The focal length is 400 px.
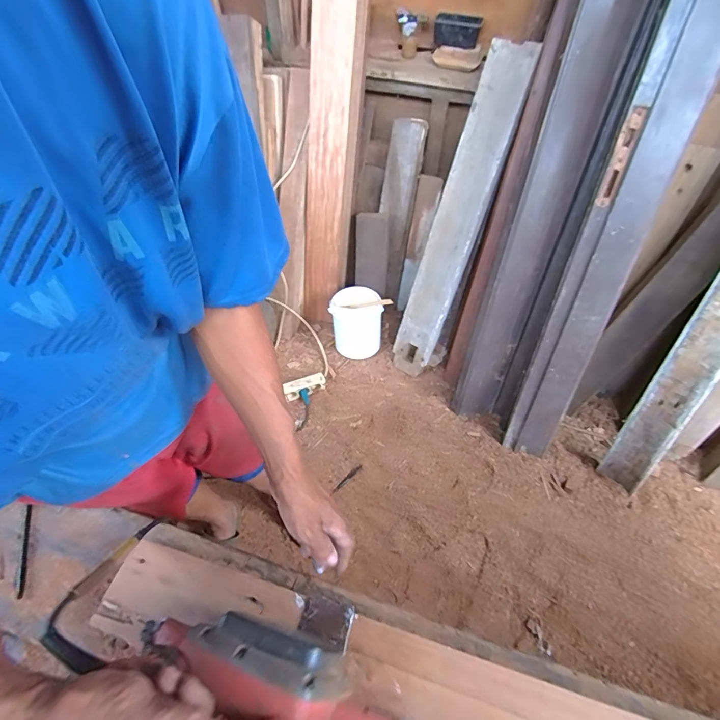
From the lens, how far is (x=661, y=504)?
1.220 meters

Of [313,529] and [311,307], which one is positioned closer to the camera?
[313,529]

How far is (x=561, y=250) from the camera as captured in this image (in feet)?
3.365

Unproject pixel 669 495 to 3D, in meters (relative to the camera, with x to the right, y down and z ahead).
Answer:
(0.965, 0.421, 1.243)

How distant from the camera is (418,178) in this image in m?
1.425

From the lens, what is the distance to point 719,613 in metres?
1.053

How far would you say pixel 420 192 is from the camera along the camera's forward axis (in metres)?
1.457

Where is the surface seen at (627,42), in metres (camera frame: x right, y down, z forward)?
(0.532, -0.632, 0.794)

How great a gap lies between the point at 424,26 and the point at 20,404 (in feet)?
4.690

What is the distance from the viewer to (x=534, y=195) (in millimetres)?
1018

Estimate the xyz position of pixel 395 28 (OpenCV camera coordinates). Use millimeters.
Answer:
(109, -1010, 1217)

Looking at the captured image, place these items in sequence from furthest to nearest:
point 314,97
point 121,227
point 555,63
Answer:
point 314,97
point 555,63
point 121,227

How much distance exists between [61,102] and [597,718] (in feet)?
2.151

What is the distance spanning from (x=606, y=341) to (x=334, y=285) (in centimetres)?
95.7

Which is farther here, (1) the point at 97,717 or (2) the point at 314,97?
(2) the point at 314,97

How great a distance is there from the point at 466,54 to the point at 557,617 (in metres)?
1.586

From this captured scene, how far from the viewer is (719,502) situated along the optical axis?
1266 millimetres

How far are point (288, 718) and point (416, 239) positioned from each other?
4.804 ft

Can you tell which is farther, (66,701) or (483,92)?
(483,92)

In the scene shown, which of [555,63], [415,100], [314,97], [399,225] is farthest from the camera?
[399,225]

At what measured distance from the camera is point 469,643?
0.500m

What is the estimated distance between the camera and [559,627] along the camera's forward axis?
3.358ft

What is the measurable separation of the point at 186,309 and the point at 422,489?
3.346 feet
